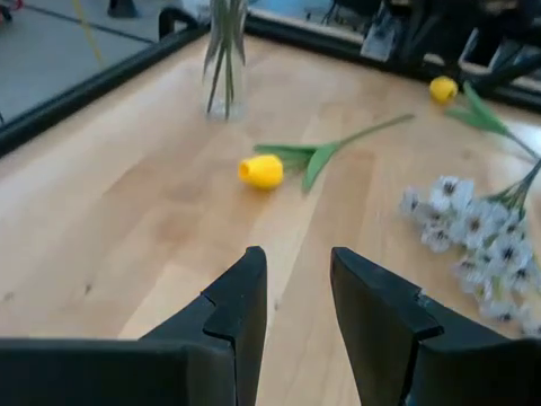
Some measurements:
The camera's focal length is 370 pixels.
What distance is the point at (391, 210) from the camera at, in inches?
About 14.8 inches
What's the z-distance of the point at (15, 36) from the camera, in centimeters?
About 281.6 centimeters
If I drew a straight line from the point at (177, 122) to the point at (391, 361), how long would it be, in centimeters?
About 41.5 centimeters
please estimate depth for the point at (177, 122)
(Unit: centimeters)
About 44.0 centimeters
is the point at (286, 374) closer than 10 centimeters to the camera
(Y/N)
N
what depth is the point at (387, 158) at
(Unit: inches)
About 17.9 inches
